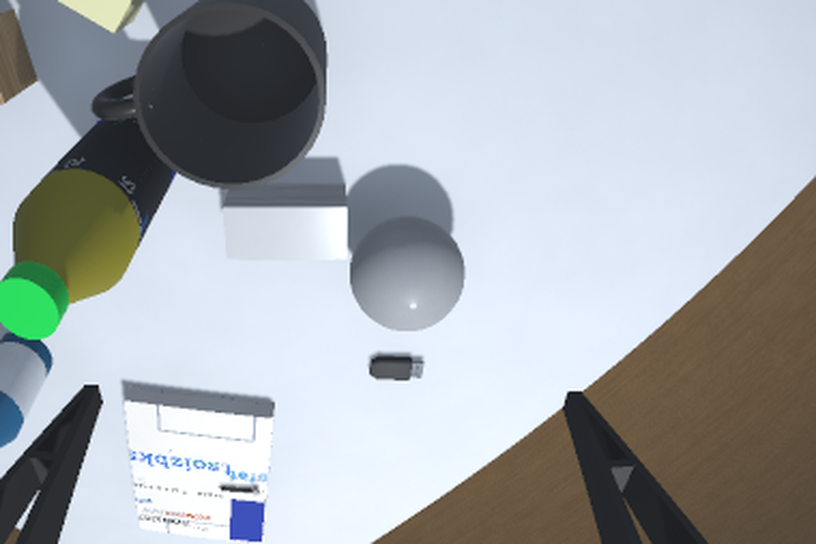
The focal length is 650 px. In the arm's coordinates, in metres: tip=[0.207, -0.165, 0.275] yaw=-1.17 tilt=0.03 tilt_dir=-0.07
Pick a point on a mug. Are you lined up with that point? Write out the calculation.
Mug: at (230, 87)
Going straight down, the gripper lands at: (330, 81)
Gap right in the picture ≈ -0.060 m
Gap up in the picture ≈ -0.003 m
Picture right, in the arm's axes = (cos(yaw), sin(yaw)) = (cos(-1.17), sin(-1.17)) = (0.390, -0.921)
Picture up, in the arm's axes = (-sin(yaw), cos(yaw)) = (0.921, 0.390)
Move = gap right * picture right + gap up * picture up = -0.060 * (0.390, -0.921) + (-0.003) * (0.921, 0.390) = (-0.026, 0.054) m
New position = tip + move = (0.207, -0.165) + (-0.026, 0.054) = (0.181, -0.111) m
Distance to move = sqrt((-0.026)^2 + 0.054^2) = 0.060 m
Lined up (within 0.02 m)? 0.060 >= 0.02, so no
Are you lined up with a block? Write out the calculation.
Block: at (286, 222)
Going straight down, the gripper lands at: (330, 81)
Gap right in the picture ≈ -0.025 m
Gap up in the picture ≈ -0.077 m
Picture right, in the arm's axes = (cos(yaw), sin(yaw)) = (cos(-1.17), sin(-1.17)) = (0.390, -0.921)
Picture up, in the arm's axes = (-sin(yaw), cos(yaw)) = (0.921, 0.390)
Move = gap right * picture right + gap up * picture up = -0.025 * (0.390, -0.921) + (-0.077) * (0.921, 0.390) = (-0.081, -0.007) m
New position = tip + move = (0.207, -0.165) + (-0.081, -0.007) = (0.126, -0.172) m
Distance to move = sqrt((-0.081)^2 + (-0.007)^2) = 0.081 m
Lined up (within 0.02 m)? 0.081 >= 0.02, so no
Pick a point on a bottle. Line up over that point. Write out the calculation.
Bottle: at (80, 226)
Going straight down, the gripper lands at: (330, 81)
Gap right in the picture ≈ -0.108 m
Gap up in the picture ≈ -0.025 m
Picture right, in the arm's axes = (cos(yaw), sin(yaw)) = (cos(-1.17), sin(-1.17)) = (0.390, -0.921)
Picture up, in the arm's axes = (-sin(yaw), cos(yaw)) = (0.921, 0.390)
Move = gap right * picture right + gap up * picture up = -0.108 * (0.390, -0.921) + (-0.025) * (0.921, 0.390) = (-0.065, 0.090) m
New position = tip + move = (0.207, -0.165) + (-0.065, 0.090) = (0.142, -0.075) m
Distance to move = sqrt((-0.065)^2 + 0.090^2) = 0.111 m
Lined up already (within 0.02 m)? 0.111 >= 0.02, so no
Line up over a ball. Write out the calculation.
Ball: at (406, 274)
Going straight down, the gripper lands at: (330, 81)
Gap right in the picture ≈ 0.044 m
Gap up in the picture ≈ -0.094 m
Picture right, in the arm's axes = (cos(yaw), sin(yaw)) = (cos(-1.17), sin(-1.17)) = (0.390, -0.921)
Picture up, in the arm's axes = (-sin(yaw), cos(yaw)) = (0.921, 0.390)
Move = gap right * picture right + gap up * picture up = 0.044 * (0.390, -0.921) + (-0.094) * (0.921, 0.390) = (-0.069, -0.077) m
New position = tip + move = (0.207, -0.165) + (-0.069, -0.077) = (0.138, -0.242) m
Distance to move = sqrt((-0.069)^2 + (-0.077)^2) = 0.103 m
Lined up already (within 0.02 m)? 0.103 >= 0.02, so no
